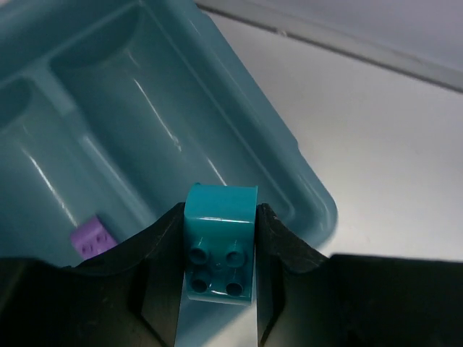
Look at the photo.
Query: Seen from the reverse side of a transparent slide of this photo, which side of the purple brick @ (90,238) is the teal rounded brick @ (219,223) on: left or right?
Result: left
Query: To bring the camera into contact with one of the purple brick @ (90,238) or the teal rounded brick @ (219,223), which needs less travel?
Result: the teal rounded brick
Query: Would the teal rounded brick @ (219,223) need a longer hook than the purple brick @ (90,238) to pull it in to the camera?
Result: no
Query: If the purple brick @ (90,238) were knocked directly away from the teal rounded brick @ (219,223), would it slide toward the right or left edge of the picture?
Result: left
